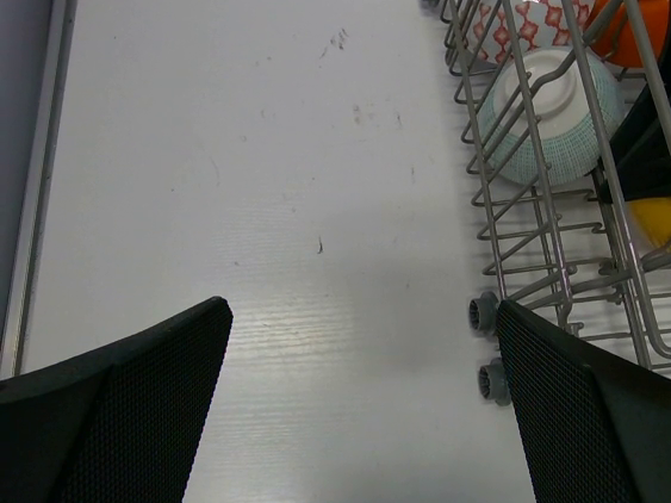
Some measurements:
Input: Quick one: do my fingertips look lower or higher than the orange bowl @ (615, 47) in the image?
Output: lower
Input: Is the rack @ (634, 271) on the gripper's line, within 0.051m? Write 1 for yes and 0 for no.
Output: 0
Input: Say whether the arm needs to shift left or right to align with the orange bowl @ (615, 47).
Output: right
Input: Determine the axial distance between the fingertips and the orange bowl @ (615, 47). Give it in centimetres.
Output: 32.2
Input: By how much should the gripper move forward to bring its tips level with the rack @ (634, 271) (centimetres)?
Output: 4.3
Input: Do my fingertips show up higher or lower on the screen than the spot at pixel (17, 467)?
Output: higher
